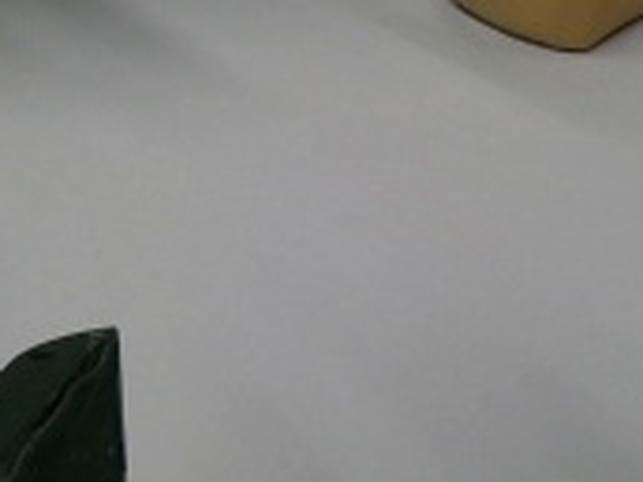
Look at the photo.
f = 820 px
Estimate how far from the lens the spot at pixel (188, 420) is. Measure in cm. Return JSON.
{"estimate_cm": 19.1}

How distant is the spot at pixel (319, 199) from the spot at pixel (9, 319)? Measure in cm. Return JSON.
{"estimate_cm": 9.5}

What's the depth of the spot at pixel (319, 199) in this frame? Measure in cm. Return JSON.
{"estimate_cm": 24.5}

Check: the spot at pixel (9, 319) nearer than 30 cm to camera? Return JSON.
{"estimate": true}

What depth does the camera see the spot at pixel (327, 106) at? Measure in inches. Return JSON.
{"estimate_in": 11.1}

